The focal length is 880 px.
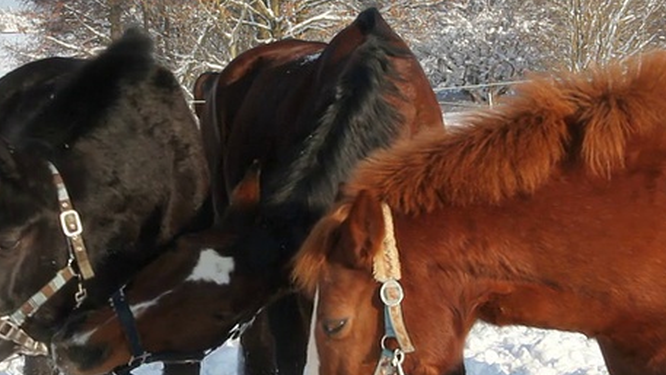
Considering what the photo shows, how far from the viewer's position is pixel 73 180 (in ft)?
11.8

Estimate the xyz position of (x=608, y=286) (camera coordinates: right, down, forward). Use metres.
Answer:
(0.69, 0.25, 2.26)

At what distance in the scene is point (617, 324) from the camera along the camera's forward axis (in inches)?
90.9

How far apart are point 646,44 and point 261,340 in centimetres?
1489

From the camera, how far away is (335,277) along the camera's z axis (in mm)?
2200

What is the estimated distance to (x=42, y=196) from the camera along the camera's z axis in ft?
11.2

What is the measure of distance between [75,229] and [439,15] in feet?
63.2

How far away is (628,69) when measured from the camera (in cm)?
239

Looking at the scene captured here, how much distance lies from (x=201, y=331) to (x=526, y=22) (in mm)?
20421

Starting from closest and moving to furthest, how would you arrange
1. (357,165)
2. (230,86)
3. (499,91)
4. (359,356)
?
(359,356) → (357,165) → (230,86) → (499,91)

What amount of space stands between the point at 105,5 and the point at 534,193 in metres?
16.9

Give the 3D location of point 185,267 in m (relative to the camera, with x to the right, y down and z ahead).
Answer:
(-0.52, 0.28, 3.09)

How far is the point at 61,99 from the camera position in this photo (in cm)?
392

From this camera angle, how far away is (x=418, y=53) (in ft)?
74.6

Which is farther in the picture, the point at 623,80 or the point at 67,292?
the point at 67,292

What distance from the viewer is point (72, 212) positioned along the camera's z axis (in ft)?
11.2

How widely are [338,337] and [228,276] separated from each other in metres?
0.93

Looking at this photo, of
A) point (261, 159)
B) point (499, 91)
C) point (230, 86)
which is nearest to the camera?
point (261, 159)

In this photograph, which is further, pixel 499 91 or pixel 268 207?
pixel 499 91

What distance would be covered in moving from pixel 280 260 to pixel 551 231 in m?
1.08

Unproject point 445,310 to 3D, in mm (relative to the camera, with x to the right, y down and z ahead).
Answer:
(278, 303, 2208)

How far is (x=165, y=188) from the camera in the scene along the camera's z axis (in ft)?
13.2

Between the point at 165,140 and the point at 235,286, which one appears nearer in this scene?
the point at 235,286
